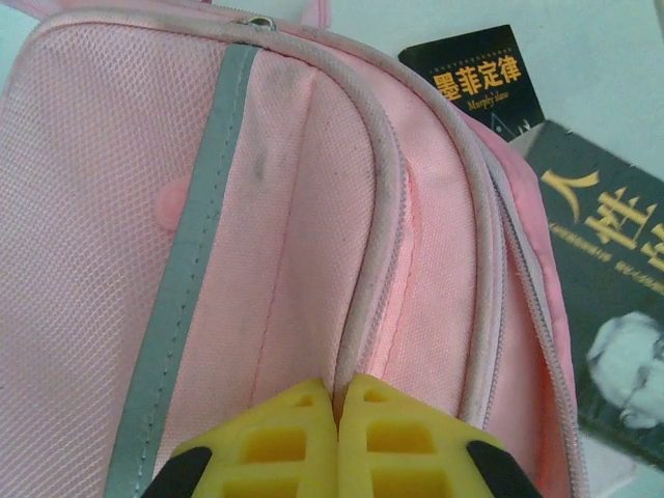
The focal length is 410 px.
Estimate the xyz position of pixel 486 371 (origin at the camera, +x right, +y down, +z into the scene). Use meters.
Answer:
(0.038, 0.031, 0.101)

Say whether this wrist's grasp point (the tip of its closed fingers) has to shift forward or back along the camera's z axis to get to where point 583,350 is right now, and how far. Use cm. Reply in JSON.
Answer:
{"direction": "forward", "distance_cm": 13.1}

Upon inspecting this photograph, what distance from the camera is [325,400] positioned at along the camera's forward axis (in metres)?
0.079

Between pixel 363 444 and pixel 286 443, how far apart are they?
0.015m

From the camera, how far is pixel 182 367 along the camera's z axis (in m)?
0.094

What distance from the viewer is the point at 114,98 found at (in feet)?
0.341

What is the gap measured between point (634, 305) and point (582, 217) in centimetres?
5.9

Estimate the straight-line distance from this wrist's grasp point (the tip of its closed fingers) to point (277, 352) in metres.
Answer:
0.018

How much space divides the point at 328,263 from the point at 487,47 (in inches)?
16.75

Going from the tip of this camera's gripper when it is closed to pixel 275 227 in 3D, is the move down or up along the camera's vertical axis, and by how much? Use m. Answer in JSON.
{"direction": "up", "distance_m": 0.040}

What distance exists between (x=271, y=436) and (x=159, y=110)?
83mm

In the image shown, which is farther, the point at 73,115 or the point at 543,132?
the point at 543,132

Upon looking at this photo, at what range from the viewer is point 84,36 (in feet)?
0.337

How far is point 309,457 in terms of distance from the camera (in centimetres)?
6.1

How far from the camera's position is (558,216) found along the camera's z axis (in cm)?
22.7

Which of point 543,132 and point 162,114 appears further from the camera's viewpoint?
point 543,132

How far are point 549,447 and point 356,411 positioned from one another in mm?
78

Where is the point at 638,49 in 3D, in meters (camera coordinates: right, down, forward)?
(0.424, -0.276, 0.560)

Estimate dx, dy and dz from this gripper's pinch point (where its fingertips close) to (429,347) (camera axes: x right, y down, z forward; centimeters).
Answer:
(2.2, -1.1, 0.7)

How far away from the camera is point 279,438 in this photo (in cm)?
7.1

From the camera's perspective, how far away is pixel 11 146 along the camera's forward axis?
0.339 ft

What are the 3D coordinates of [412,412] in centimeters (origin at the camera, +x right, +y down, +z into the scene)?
(1.4, 2.9, 7.3)

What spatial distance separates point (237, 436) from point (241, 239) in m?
0.047

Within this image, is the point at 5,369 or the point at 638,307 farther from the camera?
the point at 638,307

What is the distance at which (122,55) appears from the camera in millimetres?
103
